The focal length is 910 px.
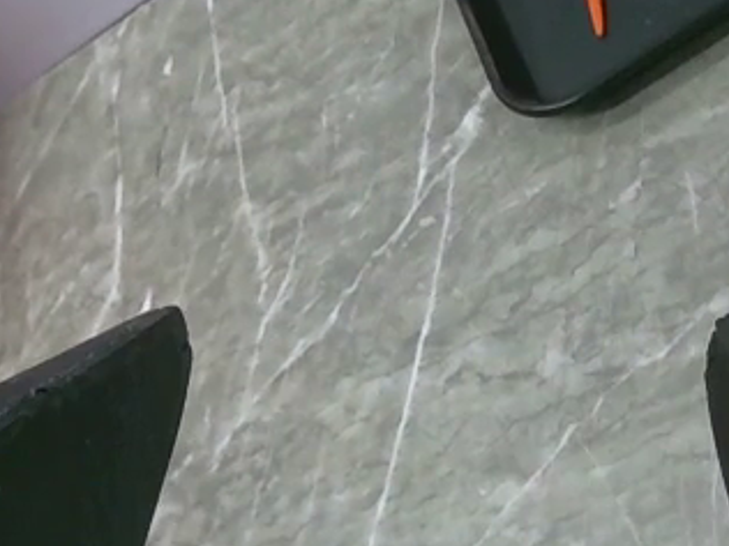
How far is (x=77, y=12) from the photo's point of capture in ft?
2.476

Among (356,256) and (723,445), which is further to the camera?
(356,256)

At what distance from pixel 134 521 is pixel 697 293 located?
0.846 feet

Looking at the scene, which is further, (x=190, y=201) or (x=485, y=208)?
(x=190, y=201)

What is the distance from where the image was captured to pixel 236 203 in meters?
0.544

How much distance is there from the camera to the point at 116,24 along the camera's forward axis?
0.775m

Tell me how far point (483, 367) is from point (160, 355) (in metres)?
0.259

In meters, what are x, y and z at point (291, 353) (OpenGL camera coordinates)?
(-0.035, -0.040, -0.466)

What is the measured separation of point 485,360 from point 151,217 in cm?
28.9

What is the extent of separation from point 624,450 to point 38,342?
422 millimetres

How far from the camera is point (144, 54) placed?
2.271 ft

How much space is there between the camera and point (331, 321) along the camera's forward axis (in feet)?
1.500

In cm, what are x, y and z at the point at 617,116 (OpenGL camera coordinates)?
(11.2, 7.0, -39.2)

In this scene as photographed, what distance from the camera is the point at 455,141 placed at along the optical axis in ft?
1.474

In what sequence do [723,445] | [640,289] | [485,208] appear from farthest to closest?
1. [485,208]
2. [640,289]
3. [723,445]

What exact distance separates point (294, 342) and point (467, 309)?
10.4 centimetres

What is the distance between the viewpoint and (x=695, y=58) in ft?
1.238

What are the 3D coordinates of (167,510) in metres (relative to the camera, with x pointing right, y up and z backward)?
(-0.098, -0.119, -0.479)

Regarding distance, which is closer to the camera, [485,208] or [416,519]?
[416,519]

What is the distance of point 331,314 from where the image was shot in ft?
1.505

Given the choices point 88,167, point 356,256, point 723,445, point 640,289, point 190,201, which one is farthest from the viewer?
point 88,167

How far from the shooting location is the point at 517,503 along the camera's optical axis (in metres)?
0.353

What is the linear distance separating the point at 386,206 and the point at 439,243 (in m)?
0.046
